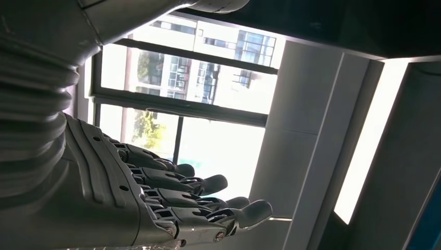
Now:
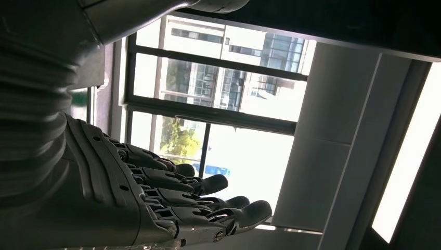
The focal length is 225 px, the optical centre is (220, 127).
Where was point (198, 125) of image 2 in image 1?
[171, 118]
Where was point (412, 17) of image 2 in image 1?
[355, 20]
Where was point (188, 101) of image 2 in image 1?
[161, 94]
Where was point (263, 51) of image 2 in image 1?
[238, 44]
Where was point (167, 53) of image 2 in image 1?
[138, 44]
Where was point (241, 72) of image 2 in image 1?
[215, 65]
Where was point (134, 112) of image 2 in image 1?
[103, 105]
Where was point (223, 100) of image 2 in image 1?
[198, 92]
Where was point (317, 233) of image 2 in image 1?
[287, 219]
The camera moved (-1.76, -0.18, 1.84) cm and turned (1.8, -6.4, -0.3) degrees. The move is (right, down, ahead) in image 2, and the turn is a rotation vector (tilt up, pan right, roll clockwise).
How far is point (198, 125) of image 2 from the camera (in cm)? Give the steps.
In image 1: (171, 118)
Lens distortion: small
Without the rotation = (171, 118) rotated by (-1.8, 6.4, 0.3) degrees = (197, 125)
Shift in x = 197 - 198 = -1 px, too small to triangulate
Depth ~ 311.7 cm
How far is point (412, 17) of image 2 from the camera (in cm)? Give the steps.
In image 1: (355, 20)
Lens distortion: small
Without the rotation = (355, 20) rotated by (-1.8, 6.4, 0.3) degrees = (390, 21)
Shift in x = 390 - 412 = -22 px
Pixels from centre = 390 - 220 = 170 px
Depth = (focal length * move right - pixels from centre * move ahead) / shift = (225 * (-1.76) - 170 * 1.84) / (-22) = (-396 - 312.8) / (-22) = -708.8 / (-22) = 32.2 cm
